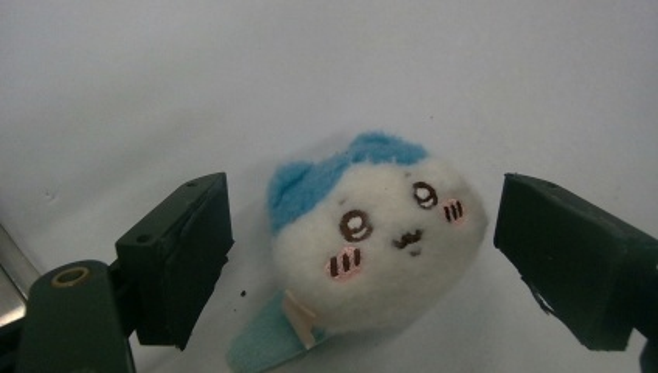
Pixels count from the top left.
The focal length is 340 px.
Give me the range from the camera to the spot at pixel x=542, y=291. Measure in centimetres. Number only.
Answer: 8.0
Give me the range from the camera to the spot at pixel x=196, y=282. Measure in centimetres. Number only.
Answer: 7.5
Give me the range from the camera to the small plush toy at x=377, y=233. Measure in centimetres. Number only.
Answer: 8.4
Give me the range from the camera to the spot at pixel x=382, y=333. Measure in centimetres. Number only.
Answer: 10.8
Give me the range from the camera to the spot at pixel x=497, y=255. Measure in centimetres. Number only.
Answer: 12.1
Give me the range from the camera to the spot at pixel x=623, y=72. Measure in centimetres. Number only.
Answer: 15.4
